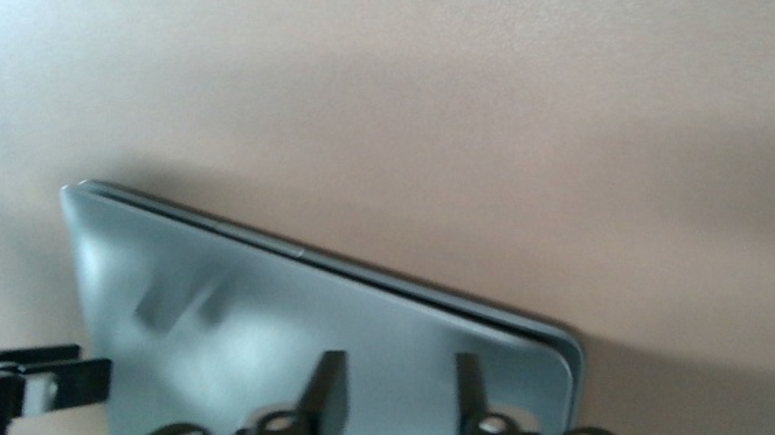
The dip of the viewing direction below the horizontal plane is 53 deg.
